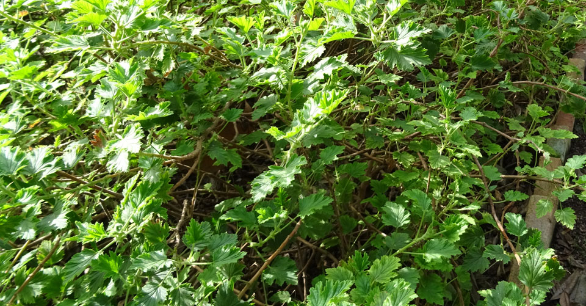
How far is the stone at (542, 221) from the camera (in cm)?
201.0
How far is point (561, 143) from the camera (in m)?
2.373
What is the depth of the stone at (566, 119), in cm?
253.5
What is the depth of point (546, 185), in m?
2.201
